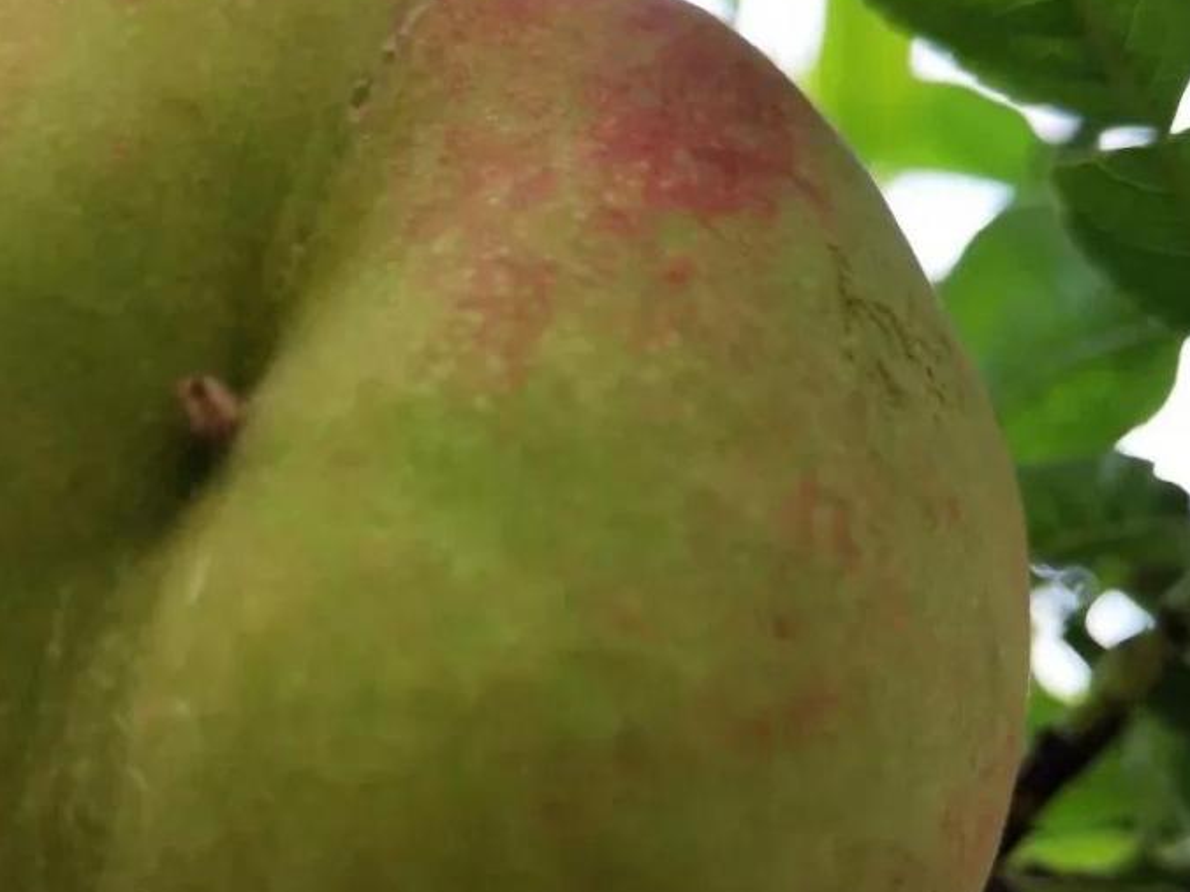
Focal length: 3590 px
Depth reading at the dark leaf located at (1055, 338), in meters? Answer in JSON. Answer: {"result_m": 0.400}
